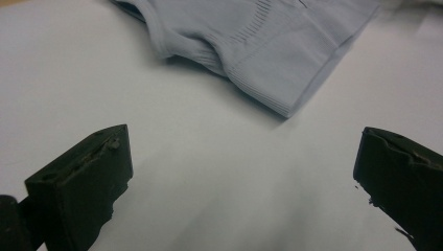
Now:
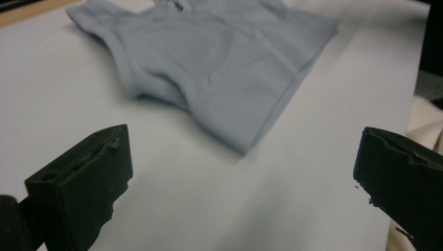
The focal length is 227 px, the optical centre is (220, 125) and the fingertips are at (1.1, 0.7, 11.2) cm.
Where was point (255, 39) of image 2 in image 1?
[294, 8]
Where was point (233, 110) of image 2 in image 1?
[272, 74]
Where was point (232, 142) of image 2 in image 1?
[271, 106]
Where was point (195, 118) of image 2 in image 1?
[231, 79]
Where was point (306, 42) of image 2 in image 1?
[348, 16]
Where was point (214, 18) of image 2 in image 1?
out of view
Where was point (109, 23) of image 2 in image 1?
out of view
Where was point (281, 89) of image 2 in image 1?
[321, 61]
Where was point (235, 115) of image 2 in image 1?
[274, 78]
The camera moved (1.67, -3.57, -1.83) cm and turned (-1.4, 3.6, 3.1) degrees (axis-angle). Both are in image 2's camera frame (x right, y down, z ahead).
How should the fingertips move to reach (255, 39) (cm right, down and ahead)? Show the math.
Match in image 1: (294, 8)
Lens distortion: small
With the camera's turn undone = (294, 8) rotated by (1.4, -3.6, -3.1) degrees = (273, 0)
Parallax in y = 0 − 39 = -39 px
Pixels from centre = 0 − 125 = -125 px
Depth = (focal length × move down − pixels from centre × move ahead) ÷ parallax = (227 × (-3.57) − (-125) × (-1.83)) ÷ (-39) = (-810.39 − 228.75) ÷ (-39) = -1039.14 ÷ (-39) = 26.6 cm
Right of the camera = (x − centre x) × depth ÷ focal length = (255 − 220) × 26.6 ÷ 227 = 4.1 cm
Down from the camera = (y − centre y) × depth ÷ focal length = (39 − 125) × 26.6 ÷ 227 = -10.1 cm
From the fingertips = (right, down, depth) − fingertips = (4.1, -10.1, 26.6) − (1.1, 0.7, 11.2) = (3.0, -10.8, 15.4) cm
Would closing now pinch that exact spot? no
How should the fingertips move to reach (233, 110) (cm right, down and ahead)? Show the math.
Match in image 1: (272, 74)
Lens distortion: small
With the camera's turn undone = (272, 74) rotated by (1.4, -3.6, -3.1) degrees = (254, 66)
Parallax in y = 66 − 110 = -44 px
Pixels from centre = 66 − 125 = -59 px
Depth = (focal length × move down − pixels from centre × move ahead) ÷ parallax = (227 × (-3.57) − (-59) × (-1.83)) ÷ (-44) = (-810.39 − 107.97) ÷ (-44) = -918.36 ÷ (-44) = 20.9 cm
Right of the camera = (x − centre x) × depth ÷ focal length = (233 − 220) × 20.9 ÷ 227 = 1.2 cm
Down from the camera = (y − centre y) × depth ÷ focal length = (110 − 125) × 20.9 ÷ 227 = -1.4 cm
From the fingertips = (right, down, depth) − fingertips = (1.2, -1.4, 20.9) − (1.1, 0.7, 11.2) = (0.1, -2.1, 9.7) cm
Would closing now pinch that exact spot? no
